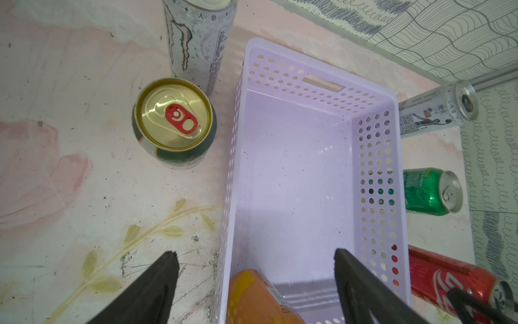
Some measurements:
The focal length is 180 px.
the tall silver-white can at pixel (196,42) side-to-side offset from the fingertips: left by 49 mm
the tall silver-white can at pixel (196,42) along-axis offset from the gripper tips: 113 mm
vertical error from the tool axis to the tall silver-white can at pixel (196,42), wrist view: up by 100 mm
